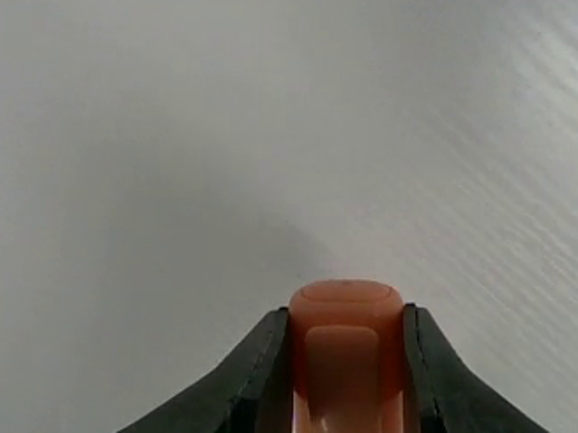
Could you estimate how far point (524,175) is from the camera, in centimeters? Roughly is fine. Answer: 19 centimeters
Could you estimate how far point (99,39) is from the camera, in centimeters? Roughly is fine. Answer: 20 centimeters
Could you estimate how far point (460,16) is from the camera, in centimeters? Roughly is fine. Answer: 19 centimeters
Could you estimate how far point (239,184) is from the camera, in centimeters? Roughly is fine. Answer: 20 centimeters
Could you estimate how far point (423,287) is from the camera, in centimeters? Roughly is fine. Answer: 20 centimeters
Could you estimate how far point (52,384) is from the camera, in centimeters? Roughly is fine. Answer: 22 centimeters
